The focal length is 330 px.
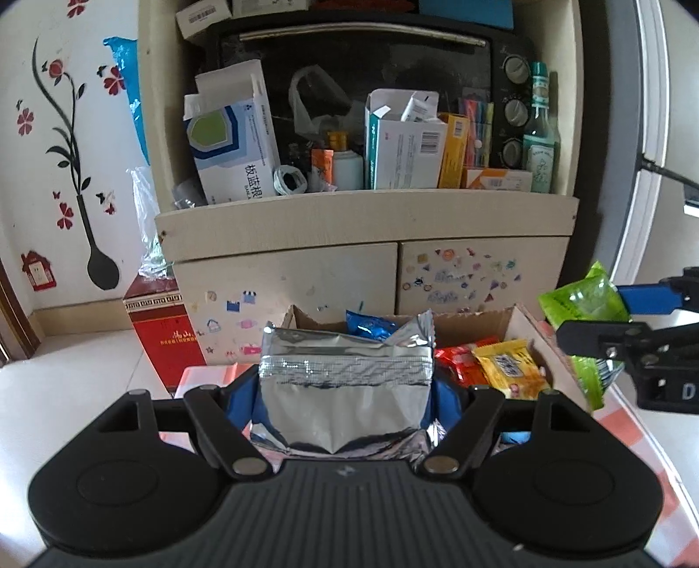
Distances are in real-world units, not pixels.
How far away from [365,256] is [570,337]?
261 mm

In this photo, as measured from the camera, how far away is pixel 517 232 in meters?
0.374

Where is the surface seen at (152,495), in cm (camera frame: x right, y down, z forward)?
(-3.7, 3.9, 4.6)

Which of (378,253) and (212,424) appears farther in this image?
(378,253)

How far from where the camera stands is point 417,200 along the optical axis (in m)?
0.339

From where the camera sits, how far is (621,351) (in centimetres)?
10.0

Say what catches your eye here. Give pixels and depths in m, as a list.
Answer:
- blue packet (367, 325): 0.354 m
- green snack pack (581, 301): 0.146 m
- silver foil pack (345, 384): 0.124 m
- red packet (458, 362): 0.309 m
- cabinet (362, 218): 0.342 m
- cardboard box (520, 323): 0.359 m

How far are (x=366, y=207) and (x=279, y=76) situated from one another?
0.679ft

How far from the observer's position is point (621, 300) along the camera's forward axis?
142 mm

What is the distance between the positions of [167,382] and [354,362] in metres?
0.694

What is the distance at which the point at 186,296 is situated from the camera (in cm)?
36.5

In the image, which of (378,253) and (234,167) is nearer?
(234,167)

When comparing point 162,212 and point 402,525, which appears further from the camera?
point 162,212

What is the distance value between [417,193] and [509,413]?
0.291m

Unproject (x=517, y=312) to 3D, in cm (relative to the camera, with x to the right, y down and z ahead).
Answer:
(21.3, 2.3, 36.6)

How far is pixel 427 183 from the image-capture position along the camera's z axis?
0.342 metres

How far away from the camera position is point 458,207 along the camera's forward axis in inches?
13.70

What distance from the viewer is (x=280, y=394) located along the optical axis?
123 mm
